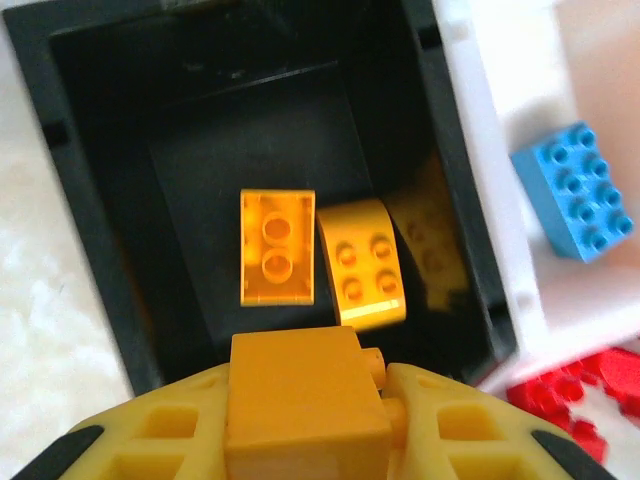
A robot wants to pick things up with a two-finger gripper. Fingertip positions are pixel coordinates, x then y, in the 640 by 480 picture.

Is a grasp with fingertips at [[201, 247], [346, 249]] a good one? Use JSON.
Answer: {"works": false, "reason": "blocked"}

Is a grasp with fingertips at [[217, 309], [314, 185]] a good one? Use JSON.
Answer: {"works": false, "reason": "blocked"}

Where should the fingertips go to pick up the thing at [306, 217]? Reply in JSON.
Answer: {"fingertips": [[285, 152], [287, 331]]}

